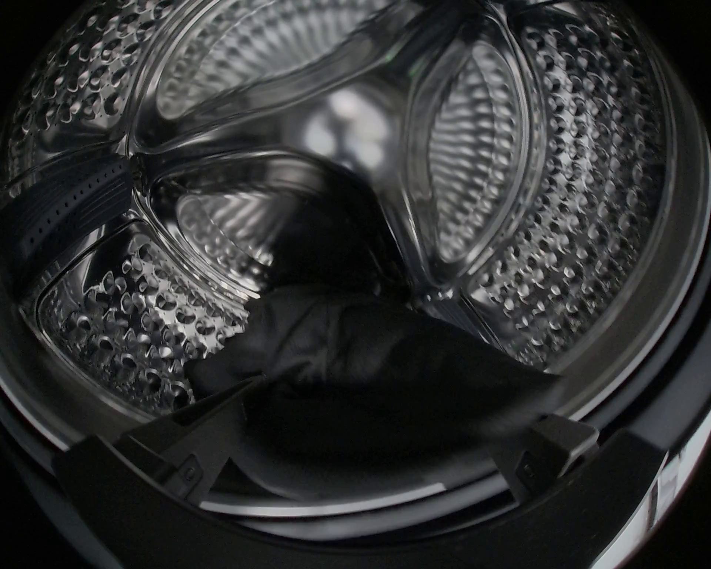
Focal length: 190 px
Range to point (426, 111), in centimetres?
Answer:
11.9
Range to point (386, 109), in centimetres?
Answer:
11.5
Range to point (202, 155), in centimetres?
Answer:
12.7
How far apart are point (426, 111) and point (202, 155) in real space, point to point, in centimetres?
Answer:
20.2
